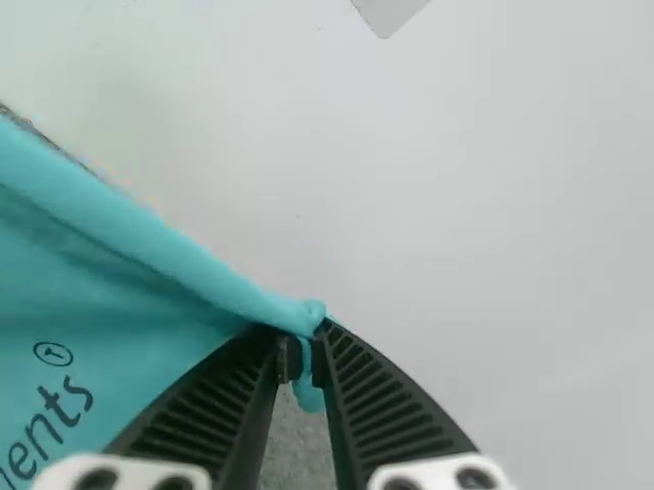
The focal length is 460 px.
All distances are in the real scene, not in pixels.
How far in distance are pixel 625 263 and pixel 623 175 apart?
9.6cm

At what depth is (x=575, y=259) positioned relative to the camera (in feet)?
1.647

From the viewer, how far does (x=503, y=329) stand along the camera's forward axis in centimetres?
54.9

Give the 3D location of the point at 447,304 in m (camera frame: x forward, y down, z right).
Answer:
(0.555, 0.071, 0.132)

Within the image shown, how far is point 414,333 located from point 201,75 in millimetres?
390

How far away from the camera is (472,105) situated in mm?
478

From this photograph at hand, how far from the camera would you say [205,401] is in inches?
3.46

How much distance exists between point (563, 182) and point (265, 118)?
327 millimetres

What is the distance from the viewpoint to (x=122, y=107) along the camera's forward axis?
0.511 meters

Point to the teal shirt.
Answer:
[92, 297]

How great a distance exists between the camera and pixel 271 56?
0.493 m

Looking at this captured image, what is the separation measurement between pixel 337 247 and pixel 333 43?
22.7cm

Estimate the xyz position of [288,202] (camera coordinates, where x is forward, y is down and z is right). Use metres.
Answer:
(0.549, -0.051, -0.058)

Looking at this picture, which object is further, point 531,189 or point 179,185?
point 179,185

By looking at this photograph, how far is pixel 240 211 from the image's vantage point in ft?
1.841

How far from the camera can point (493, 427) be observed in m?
0.602

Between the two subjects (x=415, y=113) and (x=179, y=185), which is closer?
(x=415, y=113)

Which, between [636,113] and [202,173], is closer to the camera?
[636,113]
